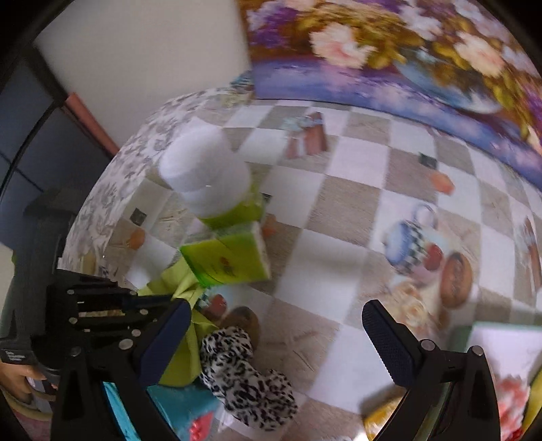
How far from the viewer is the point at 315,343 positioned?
0.15 m

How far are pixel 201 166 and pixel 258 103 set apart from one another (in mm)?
274

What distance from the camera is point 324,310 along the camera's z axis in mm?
155

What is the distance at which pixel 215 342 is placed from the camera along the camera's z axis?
0.14 m

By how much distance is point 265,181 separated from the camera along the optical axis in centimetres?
22.3

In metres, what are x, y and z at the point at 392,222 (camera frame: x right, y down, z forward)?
(0.107, -0.015, 0.167)

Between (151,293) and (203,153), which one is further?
(151,293)

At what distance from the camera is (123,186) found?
0.32 meters

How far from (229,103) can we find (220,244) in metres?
0.30

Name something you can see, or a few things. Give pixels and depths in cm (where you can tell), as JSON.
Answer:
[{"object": "cloth", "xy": [182, 349]}, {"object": "flower painting", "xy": [372, 51]}, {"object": "scrunchie", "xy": [244, 377], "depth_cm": 11.7}, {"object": "box", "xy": [501, 343]}]

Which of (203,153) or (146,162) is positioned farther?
(146,162)

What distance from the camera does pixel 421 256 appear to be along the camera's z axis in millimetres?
148

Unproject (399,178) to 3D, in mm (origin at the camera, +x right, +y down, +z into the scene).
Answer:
(130, -63, 182)

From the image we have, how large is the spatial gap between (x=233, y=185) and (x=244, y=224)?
30mm

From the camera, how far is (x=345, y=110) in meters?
0.25

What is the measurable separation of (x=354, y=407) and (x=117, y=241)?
1.089 feet

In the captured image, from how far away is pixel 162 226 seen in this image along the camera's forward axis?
0.23m

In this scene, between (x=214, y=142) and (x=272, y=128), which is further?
(x=272, y=128)
